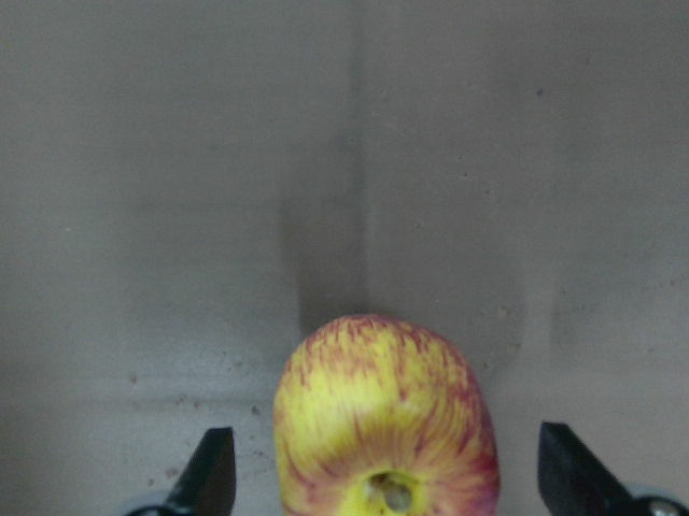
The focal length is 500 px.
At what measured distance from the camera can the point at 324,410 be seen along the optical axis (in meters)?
0.12

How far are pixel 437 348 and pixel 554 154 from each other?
0.08 meters

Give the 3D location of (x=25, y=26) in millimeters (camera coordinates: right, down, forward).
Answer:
(-107, -77, 166)

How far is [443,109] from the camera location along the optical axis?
0.17 metres

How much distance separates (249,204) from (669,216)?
14.6 centimetres

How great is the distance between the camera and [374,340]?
0.449ft

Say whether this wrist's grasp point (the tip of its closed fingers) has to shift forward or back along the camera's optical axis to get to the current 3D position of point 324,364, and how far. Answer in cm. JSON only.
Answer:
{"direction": "back", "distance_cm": 2.7}

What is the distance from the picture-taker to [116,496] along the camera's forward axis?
0.19 meters

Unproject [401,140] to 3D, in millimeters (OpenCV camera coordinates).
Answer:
(18, -40, 170)

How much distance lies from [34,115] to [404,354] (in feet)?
0.48

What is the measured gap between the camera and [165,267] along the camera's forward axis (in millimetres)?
175

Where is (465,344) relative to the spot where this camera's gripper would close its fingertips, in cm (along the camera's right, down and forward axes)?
(3.1, -2.7, 1.9)

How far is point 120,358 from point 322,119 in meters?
0.11

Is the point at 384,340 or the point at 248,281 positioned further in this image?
the point at 248,281

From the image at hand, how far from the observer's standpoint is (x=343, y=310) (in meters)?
0.18

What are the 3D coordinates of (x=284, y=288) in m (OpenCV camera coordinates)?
(-0.022, 0.011, 0.176)

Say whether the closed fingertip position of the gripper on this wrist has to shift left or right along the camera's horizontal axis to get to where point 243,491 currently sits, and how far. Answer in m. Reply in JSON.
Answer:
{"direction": "left", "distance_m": 0.050}

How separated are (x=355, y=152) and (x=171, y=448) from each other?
0.417 feet

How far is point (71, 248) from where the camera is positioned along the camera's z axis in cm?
17.5

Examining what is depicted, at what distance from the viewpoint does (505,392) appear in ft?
0.59

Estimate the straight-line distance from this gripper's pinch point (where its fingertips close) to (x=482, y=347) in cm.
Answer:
4.9

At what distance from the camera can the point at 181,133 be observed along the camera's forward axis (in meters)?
0.17

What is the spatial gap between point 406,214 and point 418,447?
0.265ft

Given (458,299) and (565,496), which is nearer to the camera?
(565,496)

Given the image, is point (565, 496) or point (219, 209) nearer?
point (565, 496)
